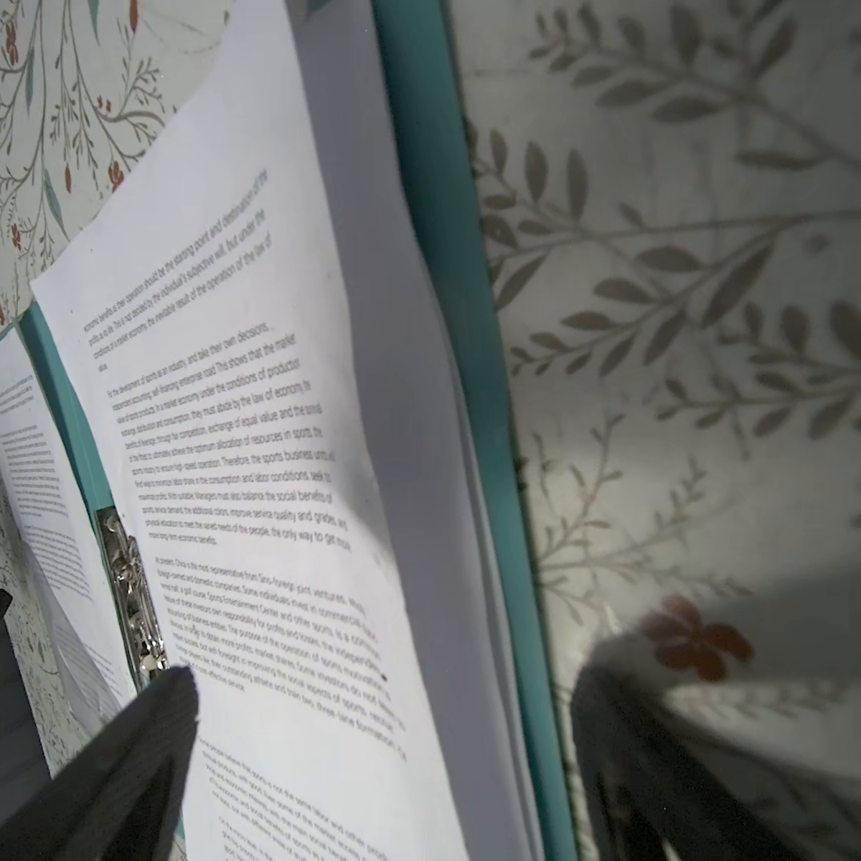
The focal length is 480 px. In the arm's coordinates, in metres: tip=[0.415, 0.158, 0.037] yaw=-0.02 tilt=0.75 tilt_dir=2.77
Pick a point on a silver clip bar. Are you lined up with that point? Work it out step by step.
Silver clip bar: pixel (129, 589)
Going straight down, the gripper lands at: (443, 638)
Error right in the picture ≈ -0.194 m
Error up in the picture ≈ -0.066 m, ignoring height (the point only appears above the landing spot because of the viewpoint)
Picture right, in the arm's axes = (cos(yaw), sin(yaw)) = (cos(-0.02), sin(-0.02)) = (1.000, -0.020)
Picture up, in the arm's axes = (-sin(yaw), cos(yaw)) = (0.020, 1.000)
Move = error right × picture right + error up × picture up = -0.194 × (1.000, -0.020) + (-0.066) × (0.020, 1.000) = (-0.195, -0.062) m
New position = tip + move = (0.415, 0.158) + (-0.195, -0.062) = (0.220, 0.096) m
Distance to move = √((-0.195)² + (-0.062)²) = 0.205 m
Lined up (within 0.02 m)? 0.205 ≥ 0.02, so no
